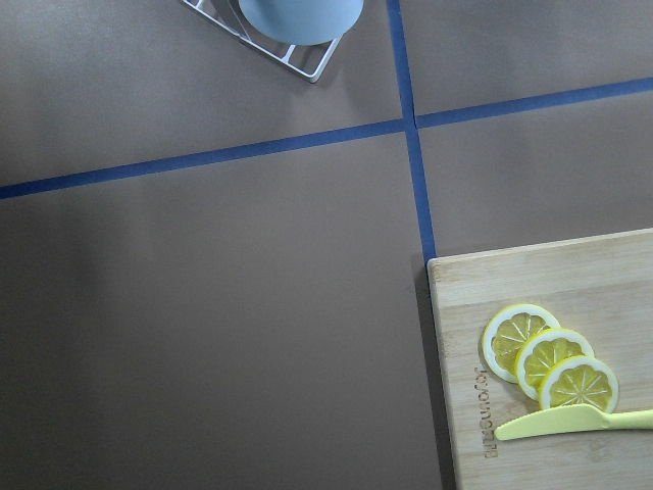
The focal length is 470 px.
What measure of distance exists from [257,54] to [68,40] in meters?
0.159

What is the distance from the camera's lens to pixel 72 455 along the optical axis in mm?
399

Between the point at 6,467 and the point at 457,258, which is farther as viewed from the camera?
the point at 6,467

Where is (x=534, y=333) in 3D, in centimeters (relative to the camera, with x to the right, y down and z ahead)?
(15.5, 6.5, 35.4)

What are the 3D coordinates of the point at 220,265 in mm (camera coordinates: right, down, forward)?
(-86, 15, 388)

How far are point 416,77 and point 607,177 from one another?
0.167m

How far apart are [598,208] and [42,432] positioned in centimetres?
49.1

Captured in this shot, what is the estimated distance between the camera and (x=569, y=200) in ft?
1.207

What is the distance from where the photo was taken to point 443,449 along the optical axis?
0.380 metres

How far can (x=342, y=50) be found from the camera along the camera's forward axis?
376mm

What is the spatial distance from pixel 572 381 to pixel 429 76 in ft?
0.839

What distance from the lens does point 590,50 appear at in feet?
1.193

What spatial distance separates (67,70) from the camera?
1.281 ft

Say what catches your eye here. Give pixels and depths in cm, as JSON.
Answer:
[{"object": "yellow-green knife", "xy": [571, 421], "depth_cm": 35.1}, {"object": "lemon slices", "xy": [550, 357], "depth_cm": 35.0}]

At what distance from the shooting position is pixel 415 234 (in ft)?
1.237

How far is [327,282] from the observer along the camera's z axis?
38.3 centimetres

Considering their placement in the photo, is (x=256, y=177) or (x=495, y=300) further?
(x=256, y=177)

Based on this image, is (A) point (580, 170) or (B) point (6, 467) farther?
(B) point (6, 467)
